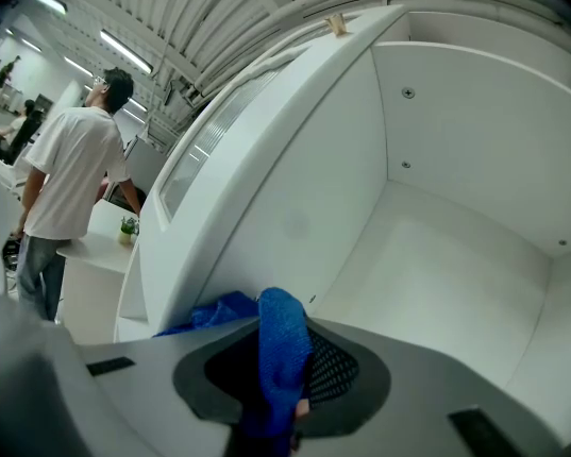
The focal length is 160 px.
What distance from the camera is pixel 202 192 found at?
3.65 inches

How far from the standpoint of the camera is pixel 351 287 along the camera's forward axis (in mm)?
262

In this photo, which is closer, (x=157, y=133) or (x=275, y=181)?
(x=275, y=181)

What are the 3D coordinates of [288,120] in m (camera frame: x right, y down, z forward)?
(0.002, -0.063, 0.085)

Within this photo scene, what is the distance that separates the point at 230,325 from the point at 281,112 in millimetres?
128

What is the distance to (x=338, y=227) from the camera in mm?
193

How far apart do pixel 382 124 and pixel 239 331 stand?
0.900ft

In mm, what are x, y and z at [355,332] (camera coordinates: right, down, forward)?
(40, 58, 76)

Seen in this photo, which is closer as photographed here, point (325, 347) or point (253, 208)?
point (325, 347)

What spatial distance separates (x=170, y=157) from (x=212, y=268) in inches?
11.30

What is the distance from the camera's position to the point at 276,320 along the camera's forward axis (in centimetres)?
8.3

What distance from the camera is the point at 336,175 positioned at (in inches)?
5.68

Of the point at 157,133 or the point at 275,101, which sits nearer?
the point at 275,101

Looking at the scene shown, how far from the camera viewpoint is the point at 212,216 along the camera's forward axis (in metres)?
0.078

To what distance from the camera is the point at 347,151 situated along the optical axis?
142mm

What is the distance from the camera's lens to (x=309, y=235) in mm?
150

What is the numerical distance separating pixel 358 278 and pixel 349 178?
184 millimetres

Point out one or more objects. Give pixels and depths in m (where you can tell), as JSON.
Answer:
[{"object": "white shelf", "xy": [451, 269]}, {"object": "blue cloth", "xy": [281, 341], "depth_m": 0.074}]
